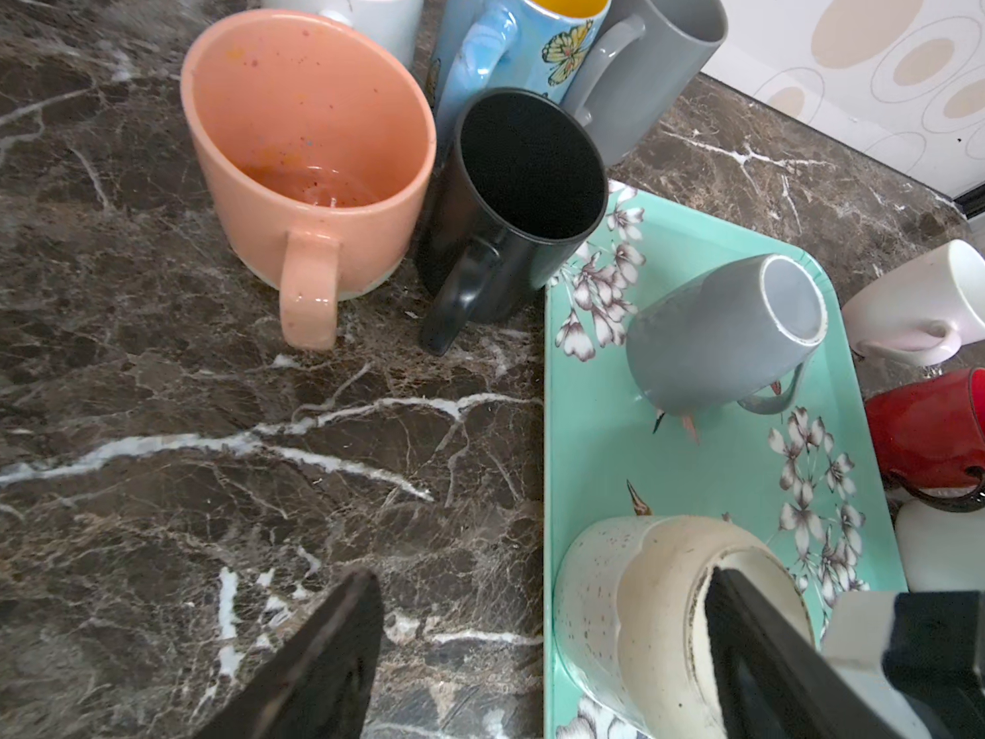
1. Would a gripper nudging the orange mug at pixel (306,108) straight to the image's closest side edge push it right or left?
left
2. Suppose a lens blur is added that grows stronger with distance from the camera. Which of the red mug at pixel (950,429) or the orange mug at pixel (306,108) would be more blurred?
the red mug
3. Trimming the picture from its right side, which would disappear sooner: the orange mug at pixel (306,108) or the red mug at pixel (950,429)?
the red mug
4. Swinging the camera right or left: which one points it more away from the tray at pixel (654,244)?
left
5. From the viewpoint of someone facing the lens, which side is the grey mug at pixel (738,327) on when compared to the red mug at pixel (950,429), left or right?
right
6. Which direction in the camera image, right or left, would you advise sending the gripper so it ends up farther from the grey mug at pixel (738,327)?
left
